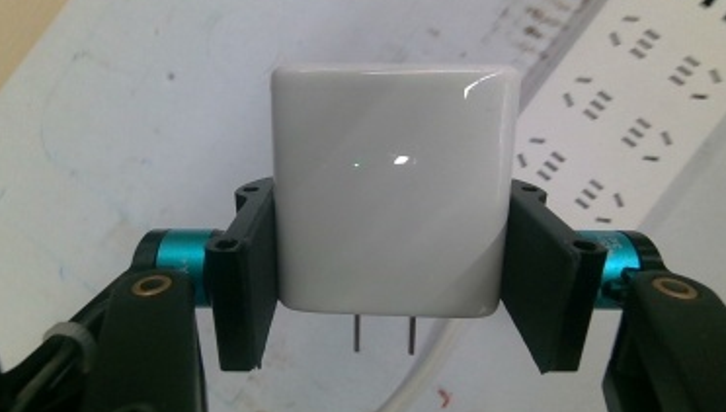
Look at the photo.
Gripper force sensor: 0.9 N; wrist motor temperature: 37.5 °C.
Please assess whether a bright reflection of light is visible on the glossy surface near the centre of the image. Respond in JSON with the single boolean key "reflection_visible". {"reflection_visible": true}
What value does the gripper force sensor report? The gripper force sensor reports 0.9 N.
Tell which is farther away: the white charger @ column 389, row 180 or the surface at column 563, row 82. The surface at column 563, row 82.
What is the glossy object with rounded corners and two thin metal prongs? A white power adapter
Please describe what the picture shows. A white plug-in charger is held between the two black jaws of a gripper with teal parts, above a pale surface with some marks on it and a sheet bearing small dark dashes.
